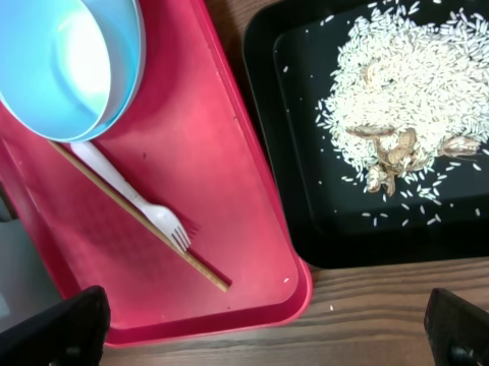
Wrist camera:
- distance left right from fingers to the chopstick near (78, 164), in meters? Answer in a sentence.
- With respect to the gripper tips, the lateral displacement of the chopstick near (78, 164) is 0.191 meters to the left.
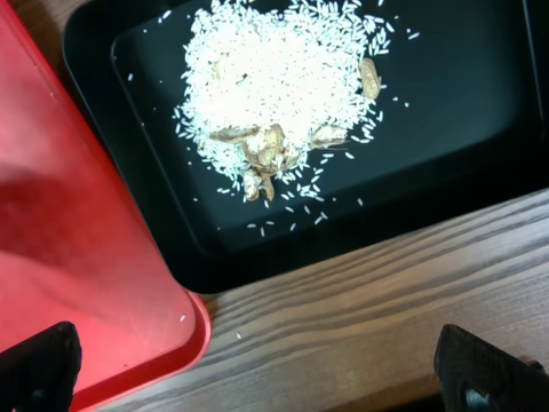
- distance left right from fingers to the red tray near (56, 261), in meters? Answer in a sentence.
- With respect to the gripper tips, the lateral displacement of the red tray near (56, 261) is 0.159 meters to the left.
